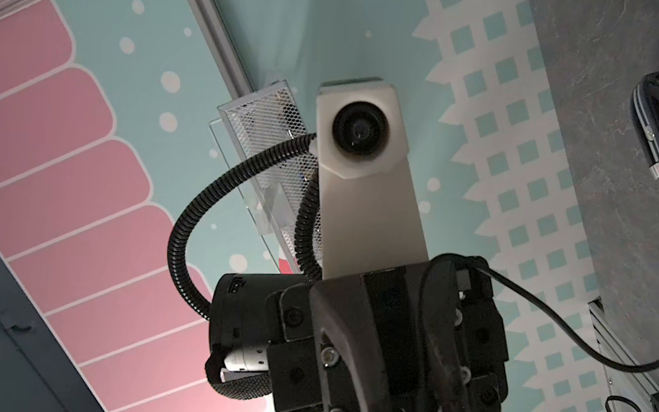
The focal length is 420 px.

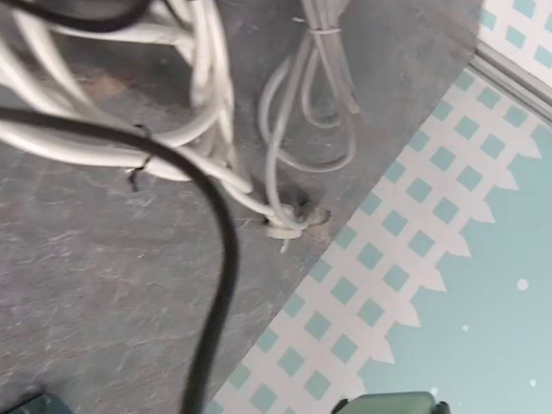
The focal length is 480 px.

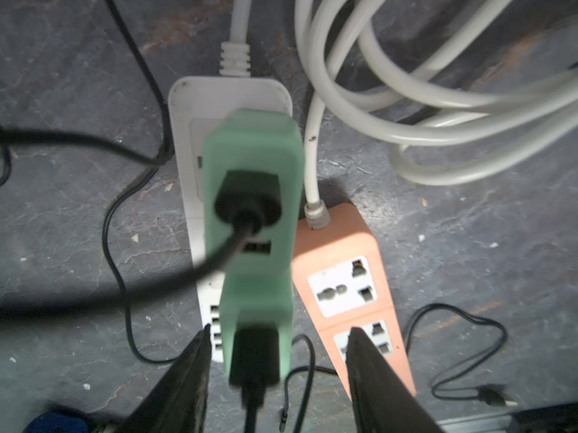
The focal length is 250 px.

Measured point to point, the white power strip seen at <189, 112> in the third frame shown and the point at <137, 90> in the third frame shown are 44 millimetres apart.
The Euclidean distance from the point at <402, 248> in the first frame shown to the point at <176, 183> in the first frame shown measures 638 millimetres.
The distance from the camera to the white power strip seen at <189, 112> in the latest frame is 94 millimetres.
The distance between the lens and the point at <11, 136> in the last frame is 118 millimetres.
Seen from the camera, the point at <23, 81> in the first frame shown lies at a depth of 767 millimetres.
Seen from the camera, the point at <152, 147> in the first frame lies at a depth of 748 millimetres.
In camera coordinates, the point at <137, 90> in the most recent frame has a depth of 114 millimetres.
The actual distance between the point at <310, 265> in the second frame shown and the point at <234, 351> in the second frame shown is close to 137 millimetres.
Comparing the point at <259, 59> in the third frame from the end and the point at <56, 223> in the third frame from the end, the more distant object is the point at <56, 223> in the third frame from the end.
